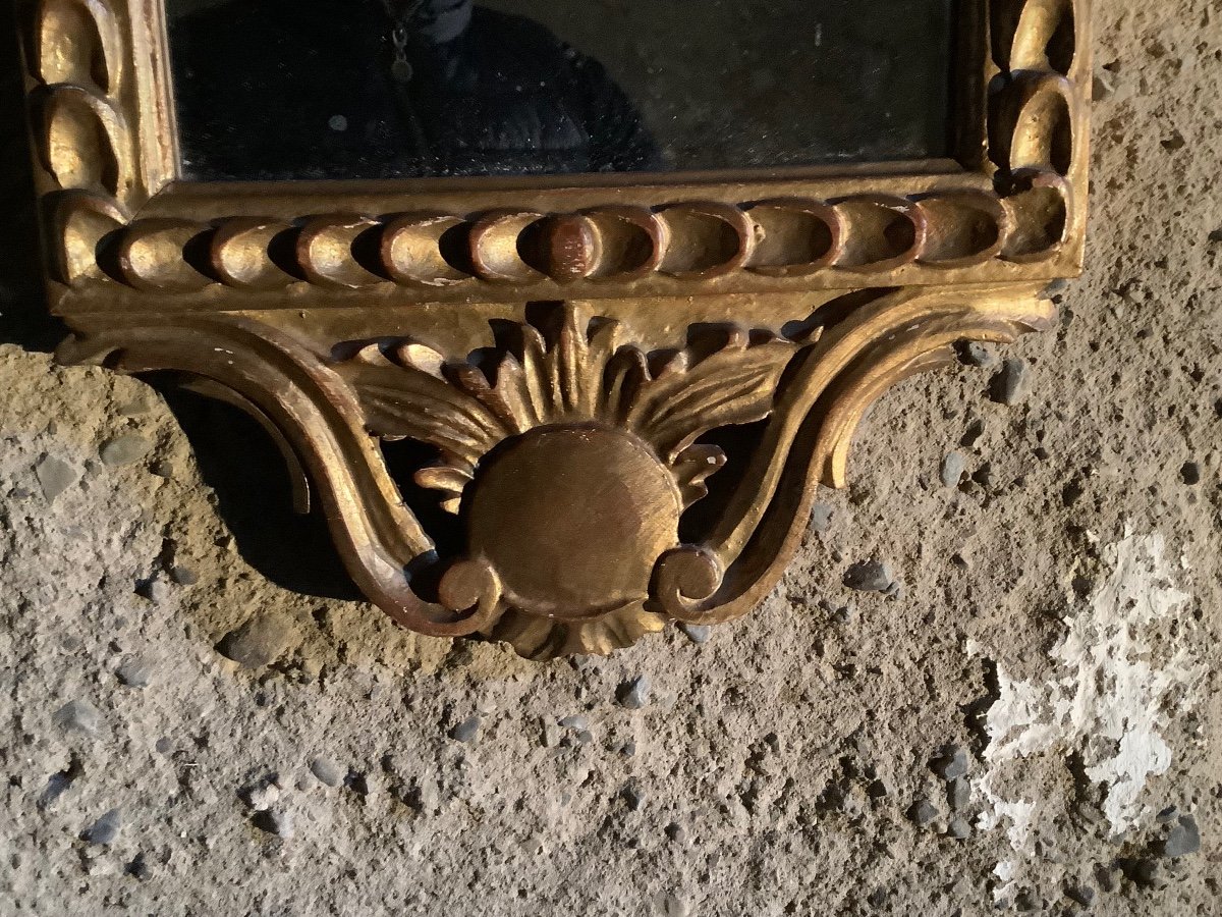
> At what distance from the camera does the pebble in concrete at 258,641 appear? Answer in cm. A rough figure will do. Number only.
38
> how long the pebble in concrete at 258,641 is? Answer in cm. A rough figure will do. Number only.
2
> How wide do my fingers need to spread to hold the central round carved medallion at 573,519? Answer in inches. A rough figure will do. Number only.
2
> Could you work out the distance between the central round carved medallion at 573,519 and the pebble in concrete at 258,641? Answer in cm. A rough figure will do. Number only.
10
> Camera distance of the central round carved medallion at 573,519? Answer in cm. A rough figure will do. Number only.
35
